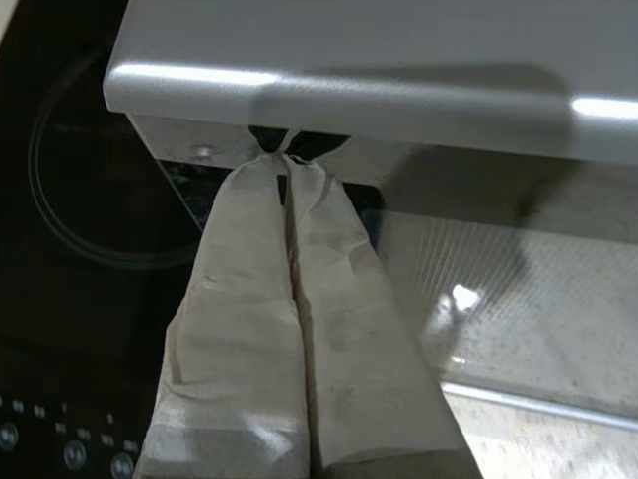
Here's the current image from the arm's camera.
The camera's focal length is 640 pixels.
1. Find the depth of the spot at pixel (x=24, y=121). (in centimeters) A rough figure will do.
43
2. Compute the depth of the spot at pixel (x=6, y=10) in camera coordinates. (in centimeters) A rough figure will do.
48
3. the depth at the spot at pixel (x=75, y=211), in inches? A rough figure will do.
16
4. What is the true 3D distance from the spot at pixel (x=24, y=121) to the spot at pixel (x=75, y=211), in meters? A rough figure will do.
0.09
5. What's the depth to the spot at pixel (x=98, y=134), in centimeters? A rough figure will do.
42
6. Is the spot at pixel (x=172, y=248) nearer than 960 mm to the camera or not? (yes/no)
Yes.
